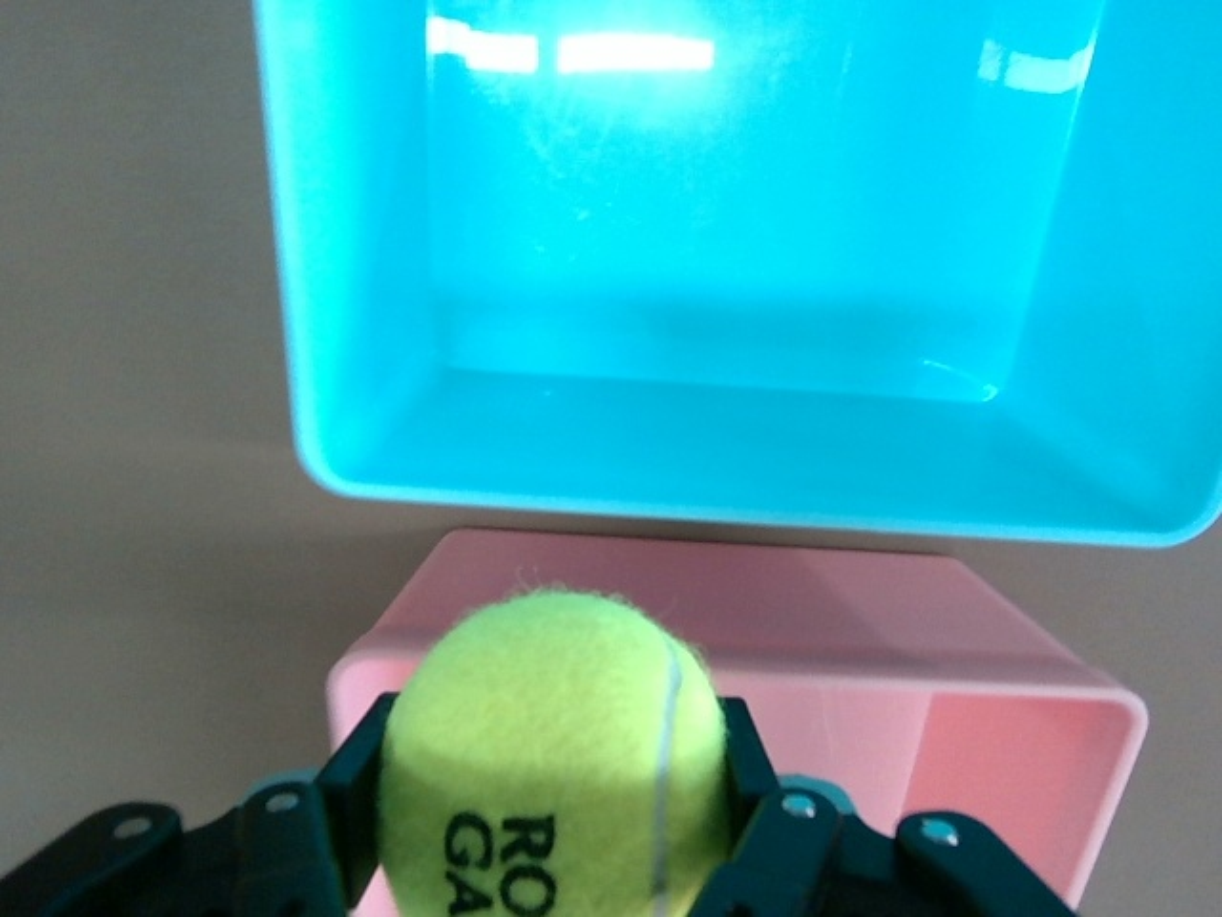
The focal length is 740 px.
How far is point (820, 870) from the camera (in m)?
0.096
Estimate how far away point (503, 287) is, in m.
0.271
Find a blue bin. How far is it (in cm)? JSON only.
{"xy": [837, 262], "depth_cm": 26.9}
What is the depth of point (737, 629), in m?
0.239
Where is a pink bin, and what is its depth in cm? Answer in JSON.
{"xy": [892, 679], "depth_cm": 21.3}
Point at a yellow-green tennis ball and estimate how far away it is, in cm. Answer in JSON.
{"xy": [554, 749], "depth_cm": 11.2}
